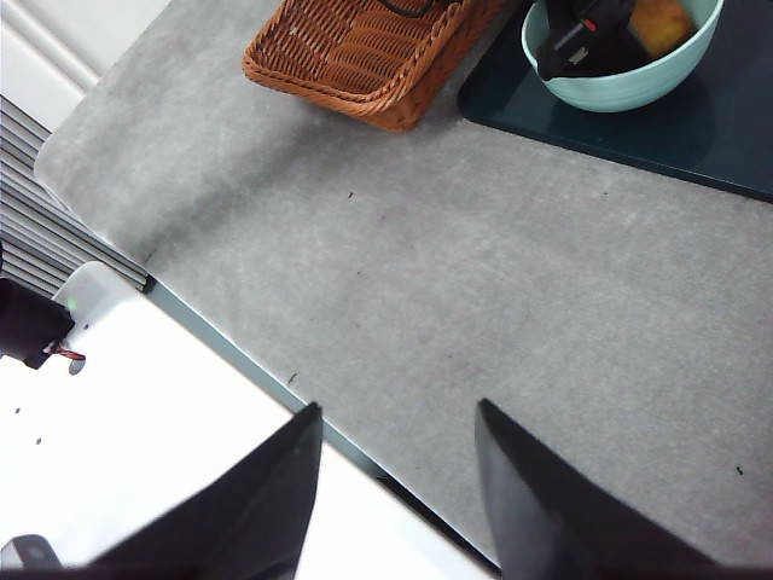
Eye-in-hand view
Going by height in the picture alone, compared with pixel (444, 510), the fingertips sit higher.
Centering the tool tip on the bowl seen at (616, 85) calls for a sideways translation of 12.7 cm to the right.
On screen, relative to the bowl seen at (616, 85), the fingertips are lower.
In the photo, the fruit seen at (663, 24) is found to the right of the gripper.
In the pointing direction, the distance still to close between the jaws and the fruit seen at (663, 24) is 26.7 cm.
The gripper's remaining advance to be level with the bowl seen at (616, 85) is 23.4 cm.
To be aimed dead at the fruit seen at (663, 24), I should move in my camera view up.
